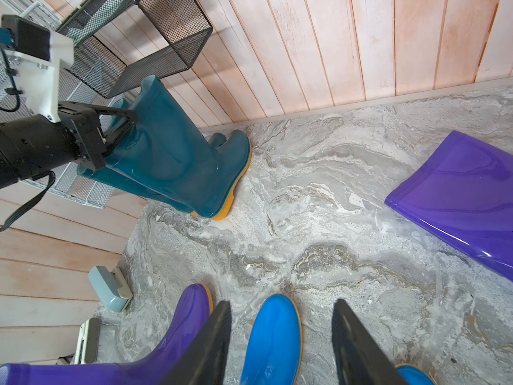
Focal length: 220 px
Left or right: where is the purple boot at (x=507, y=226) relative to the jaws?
right
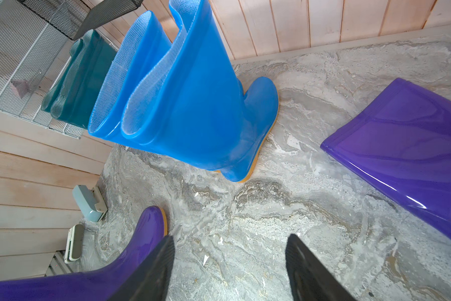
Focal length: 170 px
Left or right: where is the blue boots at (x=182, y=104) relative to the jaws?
left
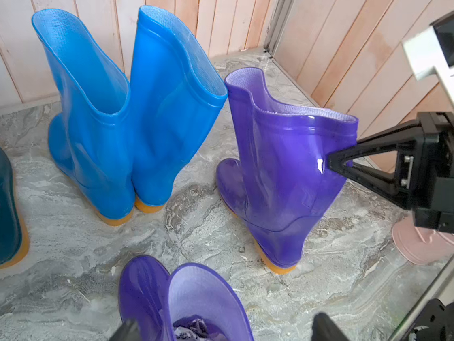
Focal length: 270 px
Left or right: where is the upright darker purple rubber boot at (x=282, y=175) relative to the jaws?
right
